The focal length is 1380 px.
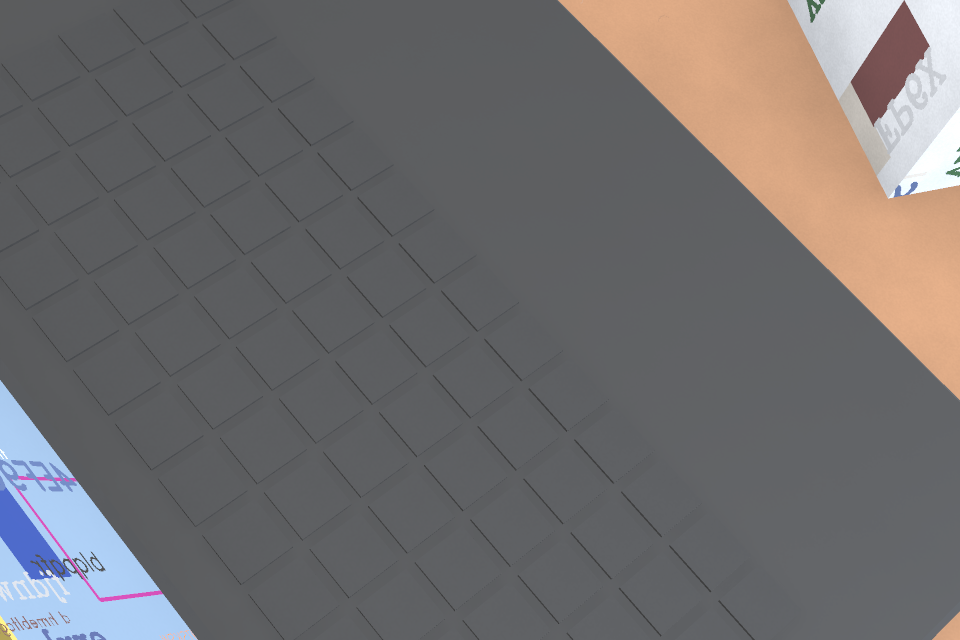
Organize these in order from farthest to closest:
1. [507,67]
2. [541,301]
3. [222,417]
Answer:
[507,67], [541,301], [222,417]

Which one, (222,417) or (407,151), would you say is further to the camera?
(407,151)

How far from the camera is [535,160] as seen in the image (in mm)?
420

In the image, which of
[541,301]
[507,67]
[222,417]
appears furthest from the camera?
[507,67]

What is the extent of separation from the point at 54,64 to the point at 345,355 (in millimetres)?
125

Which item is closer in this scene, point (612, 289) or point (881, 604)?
point (881, 604)

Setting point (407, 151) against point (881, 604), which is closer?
point (881, 604)

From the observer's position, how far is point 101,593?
30.4 centimetres

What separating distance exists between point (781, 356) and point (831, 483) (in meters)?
0.040

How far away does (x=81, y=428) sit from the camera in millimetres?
354

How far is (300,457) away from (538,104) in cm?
14.0

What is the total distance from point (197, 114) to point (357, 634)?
162 mm

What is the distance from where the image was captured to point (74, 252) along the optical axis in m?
0.376

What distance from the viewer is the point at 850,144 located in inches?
18.14

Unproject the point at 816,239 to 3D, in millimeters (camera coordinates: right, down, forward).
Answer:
(107, -26, 439)

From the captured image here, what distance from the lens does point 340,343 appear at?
14.86 inches

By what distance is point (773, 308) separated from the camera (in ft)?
1.343

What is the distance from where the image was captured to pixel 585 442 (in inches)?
14.82

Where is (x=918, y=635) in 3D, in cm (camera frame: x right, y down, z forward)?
(11.7, 8.4, 36.8)

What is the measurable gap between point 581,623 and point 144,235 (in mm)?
159

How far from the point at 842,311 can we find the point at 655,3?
132 mm

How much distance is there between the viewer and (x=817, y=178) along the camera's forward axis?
1.481 ft

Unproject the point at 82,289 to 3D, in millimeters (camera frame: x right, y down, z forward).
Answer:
(-107, -8, 372)
